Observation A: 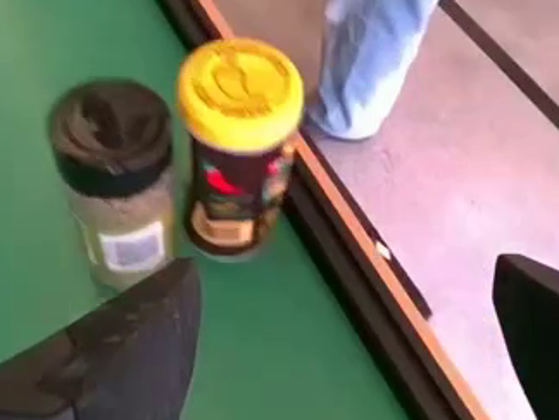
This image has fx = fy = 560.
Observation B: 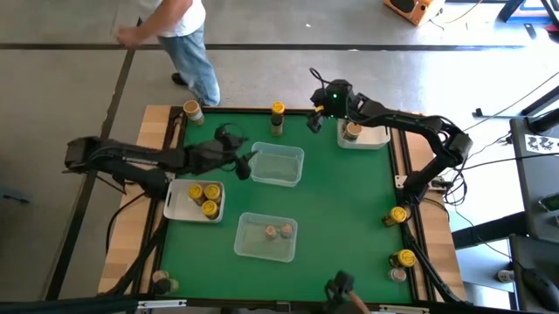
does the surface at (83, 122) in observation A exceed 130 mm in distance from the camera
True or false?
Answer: true
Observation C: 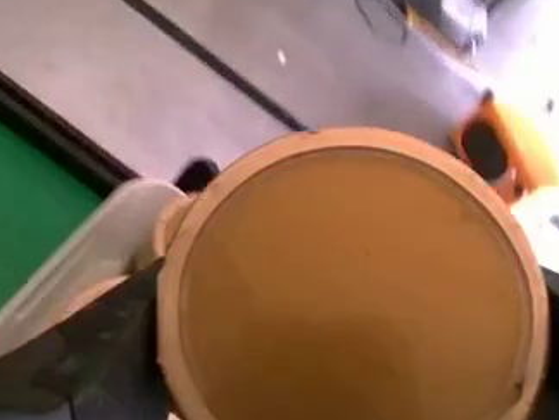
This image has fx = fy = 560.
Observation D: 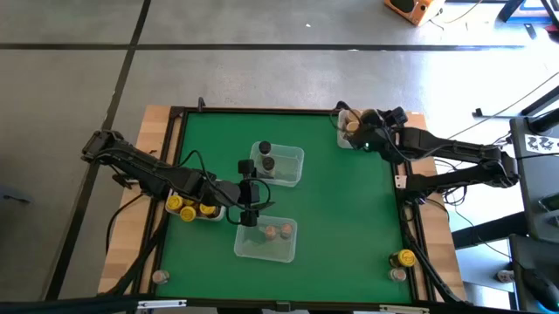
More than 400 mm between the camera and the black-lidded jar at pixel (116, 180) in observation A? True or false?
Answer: false
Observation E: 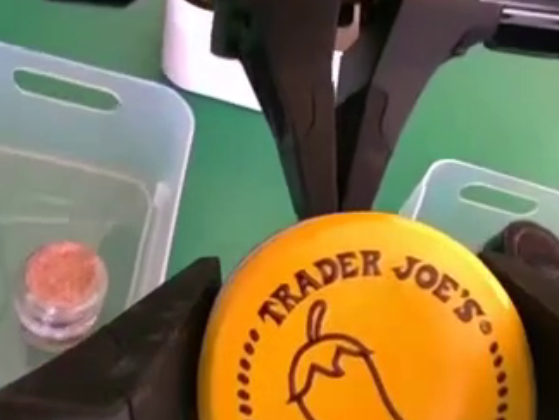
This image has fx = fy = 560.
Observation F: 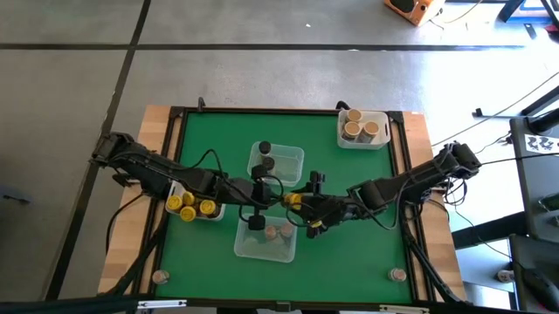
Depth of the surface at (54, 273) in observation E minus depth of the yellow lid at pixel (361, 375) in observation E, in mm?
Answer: about 175 mm
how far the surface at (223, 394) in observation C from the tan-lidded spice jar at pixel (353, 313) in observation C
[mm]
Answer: about 24 mm
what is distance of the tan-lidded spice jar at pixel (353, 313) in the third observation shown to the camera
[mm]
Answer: about 92 mm
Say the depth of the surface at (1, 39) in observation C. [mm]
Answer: about 1445 mm
